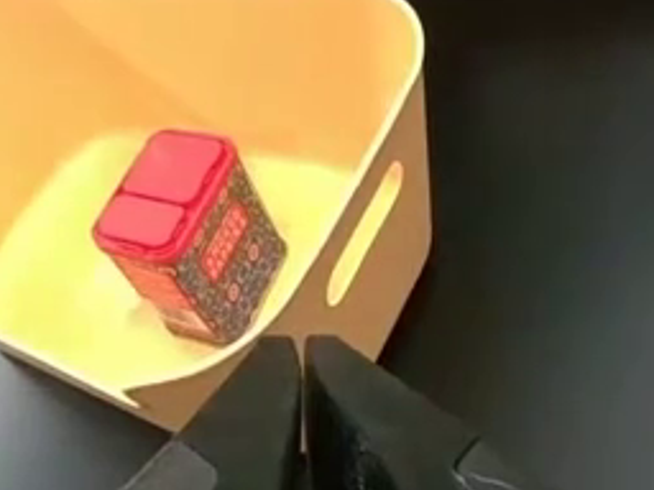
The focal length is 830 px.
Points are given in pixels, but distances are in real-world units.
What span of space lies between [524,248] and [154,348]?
18.1 cm

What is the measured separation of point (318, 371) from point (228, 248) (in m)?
0.28

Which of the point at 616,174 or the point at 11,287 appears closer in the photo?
the point at 616,174

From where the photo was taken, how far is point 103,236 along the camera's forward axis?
0.35 metres

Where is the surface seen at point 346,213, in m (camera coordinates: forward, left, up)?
(0.277, -0.005, 0.011)

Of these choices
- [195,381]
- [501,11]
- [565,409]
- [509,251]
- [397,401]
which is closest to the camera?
[397,401]

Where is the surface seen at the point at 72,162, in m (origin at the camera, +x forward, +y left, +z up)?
(0.491, 0.156, 0.051)

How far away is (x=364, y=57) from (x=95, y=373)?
202mm

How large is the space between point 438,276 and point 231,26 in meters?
0.15

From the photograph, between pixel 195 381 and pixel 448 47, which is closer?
pixel 195 381

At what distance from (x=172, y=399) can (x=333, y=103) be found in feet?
0.58

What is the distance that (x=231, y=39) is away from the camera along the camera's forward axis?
0.39m

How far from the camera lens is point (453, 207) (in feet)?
1.34

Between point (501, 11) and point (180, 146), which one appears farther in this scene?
point (501, 11)

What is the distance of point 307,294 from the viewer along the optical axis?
273mm

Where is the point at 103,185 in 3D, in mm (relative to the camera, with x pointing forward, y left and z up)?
(481, 134, 36)

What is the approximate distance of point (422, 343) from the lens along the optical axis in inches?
14.60

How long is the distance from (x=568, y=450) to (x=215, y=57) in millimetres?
238

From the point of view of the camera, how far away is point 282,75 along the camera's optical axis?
1.289 feet

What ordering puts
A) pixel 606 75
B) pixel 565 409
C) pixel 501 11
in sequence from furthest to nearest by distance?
pixel 501 11
pixel 606 75
pixel 565 409

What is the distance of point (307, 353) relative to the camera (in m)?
0.10

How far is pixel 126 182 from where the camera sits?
0.36 meters

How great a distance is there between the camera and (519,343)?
35.9 cm
